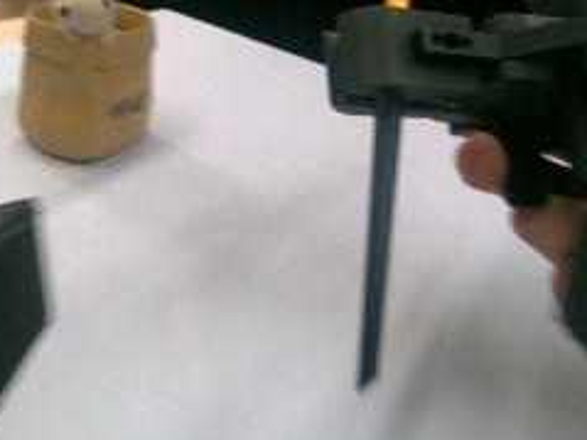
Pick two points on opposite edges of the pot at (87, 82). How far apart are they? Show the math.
Physical size ≈ 7.4 cm
Edges: (23, 82), (151, 82)
Size in pixels = 151 - 23 = 128 px
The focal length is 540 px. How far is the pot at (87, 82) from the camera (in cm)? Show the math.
Distance = focal length × physical size / size in pixels = 540 × 7.4 / 128 = 31.2 cm
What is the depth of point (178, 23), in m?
0.582
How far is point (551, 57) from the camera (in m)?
0.146
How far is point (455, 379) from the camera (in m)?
0.233
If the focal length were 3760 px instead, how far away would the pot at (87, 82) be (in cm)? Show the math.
Distance = focal length × physical size / size in pixels = 3760 × 7.4 / 128 = 217.4 cm
